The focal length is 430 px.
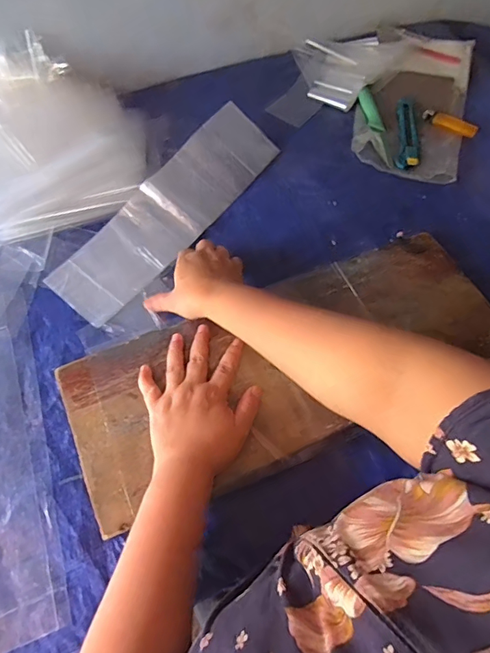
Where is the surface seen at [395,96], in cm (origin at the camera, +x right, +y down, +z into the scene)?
(23.9, -36.6, 68.8)

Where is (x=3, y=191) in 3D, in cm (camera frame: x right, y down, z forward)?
(-31.7, -17.8, 56.9)

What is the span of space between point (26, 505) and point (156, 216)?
1.183 ft

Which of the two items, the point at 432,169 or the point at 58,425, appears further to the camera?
the point at 432,169

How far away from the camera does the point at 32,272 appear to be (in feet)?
1.768

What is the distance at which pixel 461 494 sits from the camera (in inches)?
9.89

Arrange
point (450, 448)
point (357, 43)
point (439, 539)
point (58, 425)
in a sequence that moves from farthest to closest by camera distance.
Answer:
point (357, 43)
point (58, 425)
point (450, 448)
point (439, 539)

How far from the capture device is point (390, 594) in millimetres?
223

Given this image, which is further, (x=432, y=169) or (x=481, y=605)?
(x=432, y=169)

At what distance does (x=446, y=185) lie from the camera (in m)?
0.603

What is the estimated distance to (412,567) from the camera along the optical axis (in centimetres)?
23.2

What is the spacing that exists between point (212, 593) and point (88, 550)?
4.86 inches

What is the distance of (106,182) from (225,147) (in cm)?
17.1

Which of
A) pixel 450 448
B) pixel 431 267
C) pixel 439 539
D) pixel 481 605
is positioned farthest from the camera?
pixel 431 267

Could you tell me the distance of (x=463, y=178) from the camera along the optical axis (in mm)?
617

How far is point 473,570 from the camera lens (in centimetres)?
20.9

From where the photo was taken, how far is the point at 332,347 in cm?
34.3

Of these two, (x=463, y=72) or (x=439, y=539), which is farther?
(x=463, y=72)

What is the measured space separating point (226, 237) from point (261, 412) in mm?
244

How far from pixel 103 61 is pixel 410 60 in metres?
0.494

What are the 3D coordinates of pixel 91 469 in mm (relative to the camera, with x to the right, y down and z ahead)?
(-149, 139, 420)

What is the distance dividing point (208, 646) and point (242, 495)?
0.527 ft

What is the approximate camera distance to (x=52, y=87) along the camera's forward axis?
60.5 centimetres
